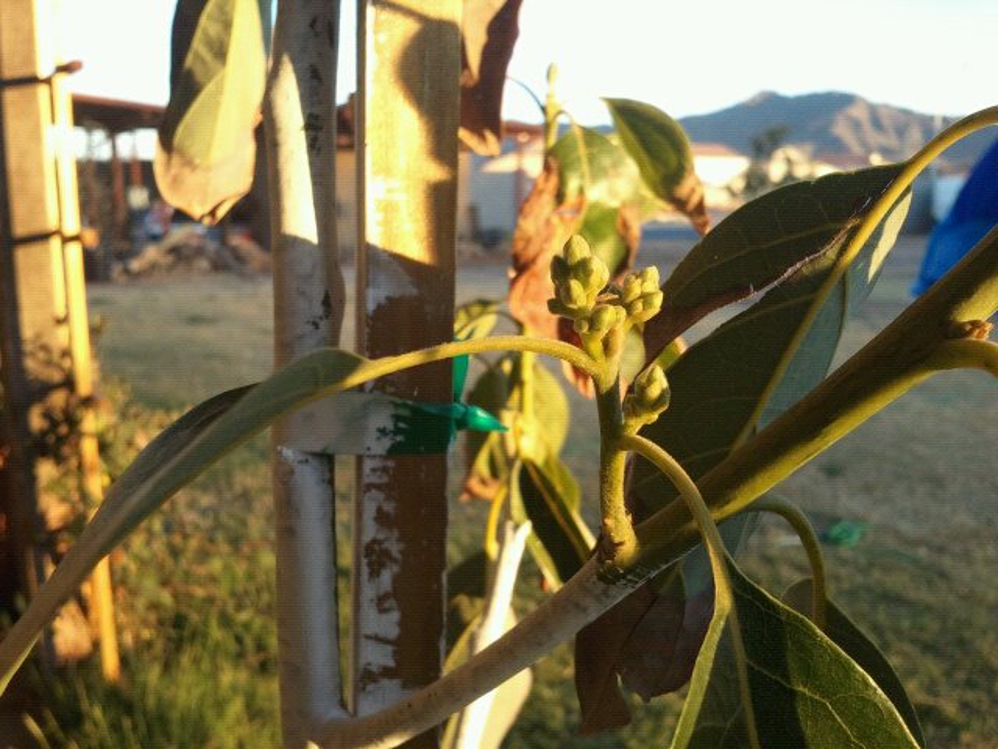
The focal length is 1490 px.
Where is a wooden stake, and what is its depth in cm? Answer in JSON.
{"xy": [83, 369], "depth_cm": 266.2}
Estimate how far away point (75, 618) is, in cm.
280.1
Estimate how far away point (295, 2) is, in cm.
134.2
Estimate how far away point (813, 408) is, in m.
1.186
